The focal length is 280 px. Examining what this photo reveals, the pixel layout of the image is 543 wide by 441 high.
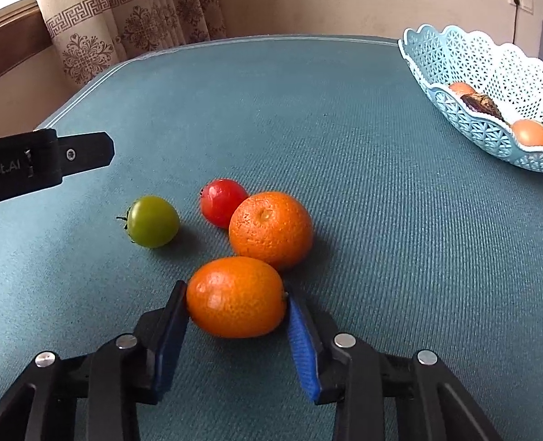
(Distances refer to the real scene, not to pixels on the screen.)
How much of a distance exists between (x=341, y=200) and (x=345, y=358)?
0.349ft

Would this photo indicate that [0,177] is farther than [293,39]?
No

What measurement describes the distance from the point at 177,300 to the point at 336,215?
99 mm

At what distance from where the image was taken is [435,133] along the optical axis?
0.654 feet

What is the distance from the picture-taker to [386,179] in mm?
171

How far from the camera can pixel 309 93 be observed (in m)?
0.253

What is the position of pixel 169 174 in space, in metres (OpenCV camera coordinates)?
(-0.075, -0.034, 0.196)

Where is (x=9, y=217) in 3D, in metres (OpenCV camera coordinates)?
(-0.260, -0.001, 0.191)

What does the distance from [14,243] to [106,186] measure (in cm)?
10.7

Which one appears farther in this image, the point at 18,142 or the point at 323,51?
the point at 323,51

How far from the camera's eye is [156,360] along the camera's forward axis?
2.67 inches

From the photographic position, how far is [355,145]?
195 millimetres

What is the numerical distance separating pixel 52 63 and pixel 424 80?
29.54 inches

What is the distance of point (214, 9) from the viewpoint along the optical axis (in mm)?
1045

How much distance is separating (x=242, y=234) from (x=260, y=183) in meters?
0.065

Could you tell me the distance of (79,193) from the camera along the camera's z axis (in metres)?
0.197

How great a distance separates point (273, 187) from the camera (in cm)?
17.7

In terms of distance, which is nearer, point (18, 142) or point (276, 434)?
point (18, 142)

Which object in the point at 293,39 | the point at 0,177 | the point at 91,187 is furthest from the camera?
the point at 293,39

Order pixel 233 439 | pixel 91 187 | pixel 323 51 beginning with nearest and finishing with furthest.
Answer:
pixel 233 439
pixel 91 187
pixel 323 51

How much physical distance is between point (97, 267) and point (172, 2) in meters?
0.994

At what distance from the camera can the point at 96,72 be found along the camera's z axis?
1.638 ft

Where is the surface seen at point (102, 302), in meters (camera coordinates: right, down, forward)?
(-0.095, 0.048, 0.135)
